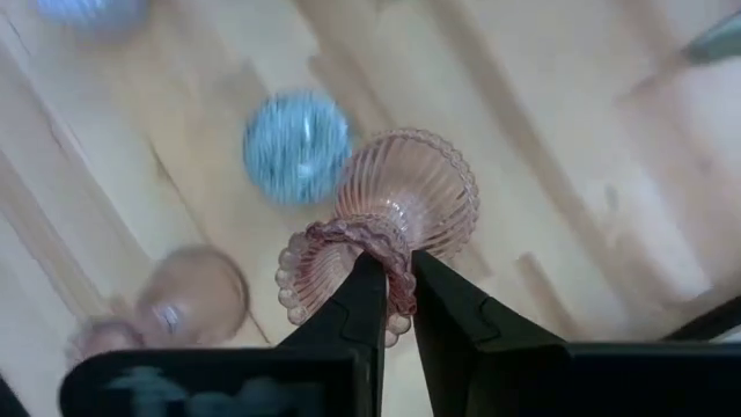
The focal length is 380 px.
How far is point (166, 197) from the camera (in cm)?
25.9
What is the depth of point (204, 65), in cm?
25.4
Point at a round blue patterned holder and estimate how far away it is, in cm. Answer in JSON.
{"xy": [296, 134], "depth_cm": 21.5}
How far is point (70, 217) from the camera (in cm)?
26.4
